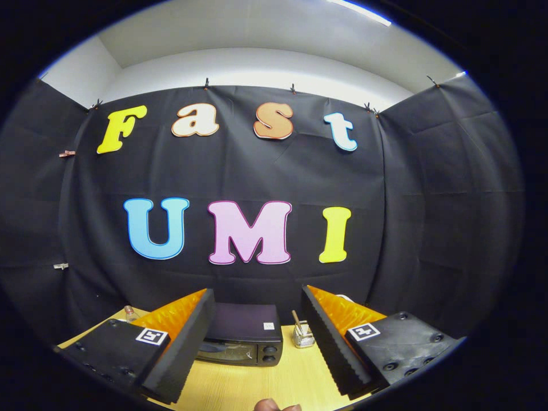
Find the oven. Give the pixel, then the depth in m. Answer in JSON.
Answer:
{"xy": [243, 336], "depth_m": 0.363}

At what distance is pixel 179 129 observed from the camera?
74.7cm

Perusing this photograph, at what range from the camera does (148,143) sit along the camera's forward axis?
70.9cm

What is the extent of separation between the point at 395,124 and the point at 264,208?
1.040 meters

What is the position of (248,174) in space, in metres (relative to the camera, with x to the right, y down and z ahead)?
(-0.109, -0.157, 0.802)

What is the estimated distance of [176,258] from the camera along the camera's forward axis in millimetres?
729

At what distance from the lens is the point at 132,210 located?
69.2cm

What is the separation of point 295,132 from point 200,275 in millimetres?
912

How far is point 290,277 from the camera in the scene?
0.827 metres

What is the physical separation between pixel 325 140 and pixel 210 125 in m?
0.577

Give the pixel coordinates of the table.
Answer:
[286,377]

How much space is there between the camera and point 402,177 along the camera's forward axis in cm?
89.3

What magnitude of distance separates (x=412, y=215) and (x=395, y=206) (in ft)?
0.419

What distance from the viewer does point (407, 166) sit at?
0.865 meters

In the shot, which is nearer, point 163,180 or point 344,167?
point 163,180

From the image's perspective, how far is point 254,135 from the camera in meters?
0.818

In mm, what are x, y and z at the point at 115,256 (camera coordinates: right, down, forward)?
(-783, 286, 649)

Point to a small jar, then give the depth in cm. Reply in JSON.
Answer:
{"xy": [303, 334], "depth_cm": 52.0}
